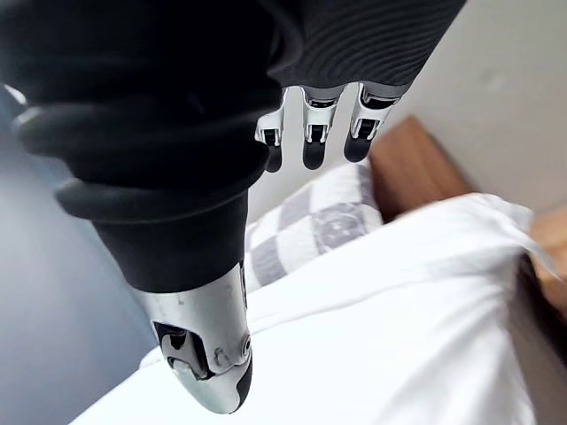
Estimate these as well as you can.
### What depth does the camera see the spot at (125,46) at?
It's about 41mm away.

### Could you tell me how far apart the spot at (228,301) and the spot at (125,46) really are?
My estimate is 63mm.

### At what distance from the camera does the spot at (363,339) appear?
297mm, roughly.

### How much farther than the spot at (241,185) is the spot at (302,303) from the camera?
About 441mm further away.

### Tell me if the spot at (228,301) is nearer to the camera than 200mm. True or false?
True

### If you measured from the camera, would the spot at (141,238) or the spot at (446,318) be closer?
The spot at (141,238) is the nearer one.

### Taking depth into account, what's the distance between the spot at (302,303) and the spot at (141,238)?
471mm

